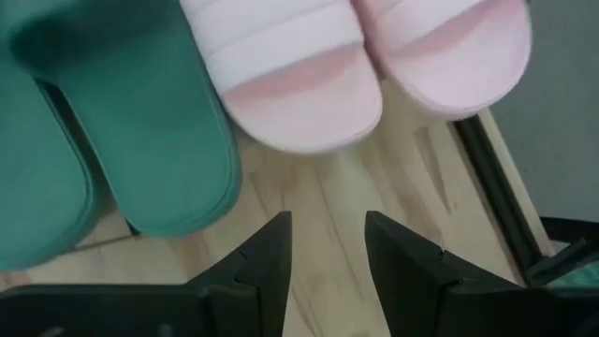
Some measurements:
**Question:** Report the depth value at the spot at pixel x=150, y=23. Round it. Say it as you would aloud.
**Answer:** seven inches

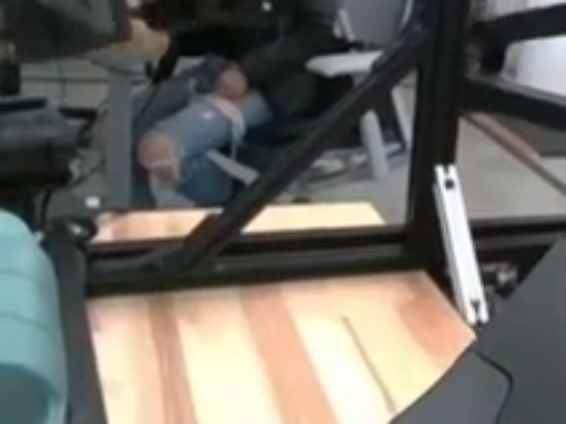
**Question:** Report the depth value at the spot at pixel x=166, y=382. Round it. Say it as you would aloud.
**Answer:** twenty-seven inches

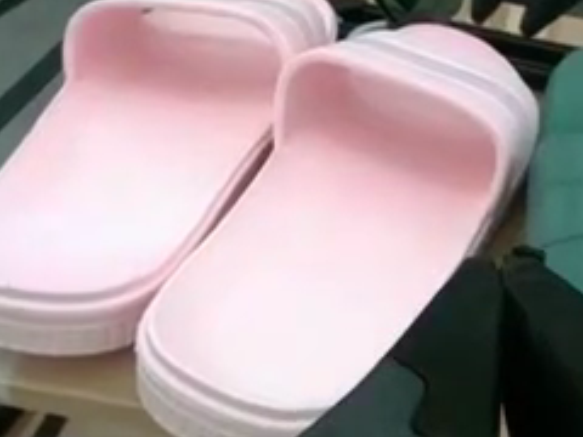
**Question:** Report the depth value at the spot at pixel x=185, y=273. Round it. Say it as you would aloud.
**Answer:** ten inches

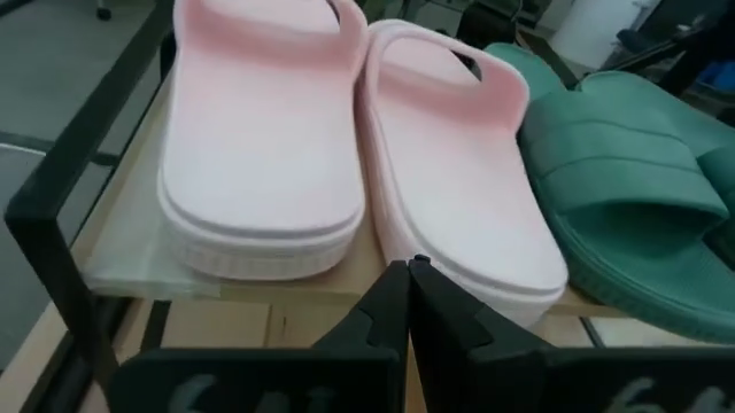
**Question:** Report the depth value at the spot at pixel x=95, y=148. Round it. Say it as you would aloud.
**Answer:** five inches

